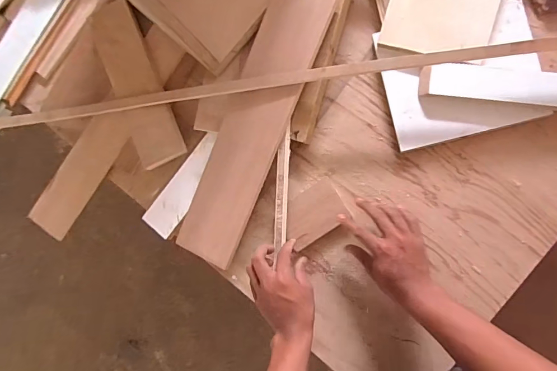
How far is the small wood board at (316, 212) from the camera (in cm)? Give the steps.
Edges: (287, 235), (346, 196)
Actual size ≈ 12.1 cm
Size in pixels = √((346 - 287)² + (235 - 196)²) = 71 px
Focal length ≈ 380 px
Depth = focal length × actual size / size in pixels = 380 × 12.1 / 71 = 64.8 cm
